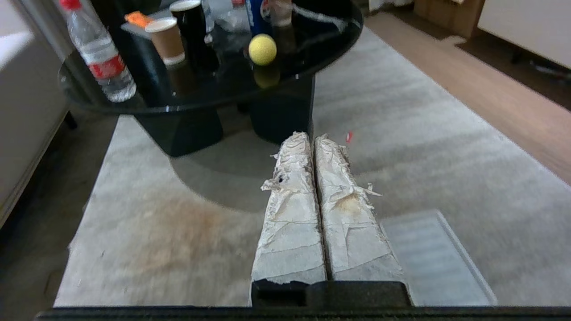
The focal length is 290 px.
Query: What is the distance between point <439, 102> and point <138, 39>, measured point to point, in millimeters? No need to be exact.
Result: 1173
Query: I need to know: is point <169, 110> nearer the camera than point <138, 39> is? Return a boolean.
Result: true
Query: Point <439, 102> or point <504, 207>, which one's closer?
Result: point <504, 207>
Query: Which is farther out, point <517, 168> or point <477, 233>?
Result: point <517, 168>
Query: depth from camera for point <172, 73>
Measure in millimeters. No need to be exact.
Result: 716
